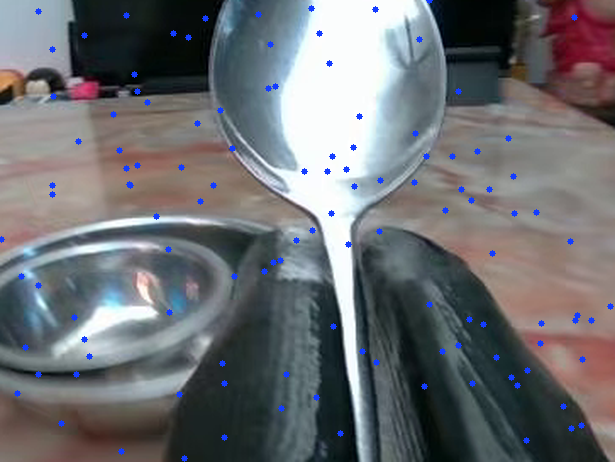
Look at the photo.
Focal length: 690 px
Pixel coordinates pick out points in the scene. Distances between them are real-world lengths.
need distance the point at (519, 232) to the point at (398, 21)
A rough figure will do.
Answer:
36cm
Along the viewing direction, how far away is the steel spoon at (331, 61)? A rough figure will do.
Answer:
12cm
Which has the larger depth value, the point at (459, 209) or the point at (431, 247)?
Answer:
the point at (459, 209)
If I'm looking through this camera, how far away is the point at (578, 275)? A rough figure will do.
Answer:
40cm
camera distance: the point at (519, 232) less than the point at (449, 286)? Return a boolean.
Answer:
false
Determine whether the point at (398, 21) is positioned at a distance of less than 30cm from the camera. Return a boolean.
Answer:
true
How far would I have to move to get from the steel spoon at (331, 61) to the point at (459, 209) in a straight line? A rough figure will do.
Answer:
39cm
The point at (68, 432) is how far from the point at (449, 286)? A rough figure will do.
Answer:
22cm
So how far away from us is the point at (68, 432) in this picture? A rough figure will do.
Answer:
26cm
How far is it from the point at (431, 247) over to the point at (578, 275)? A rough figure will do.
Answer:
33cm
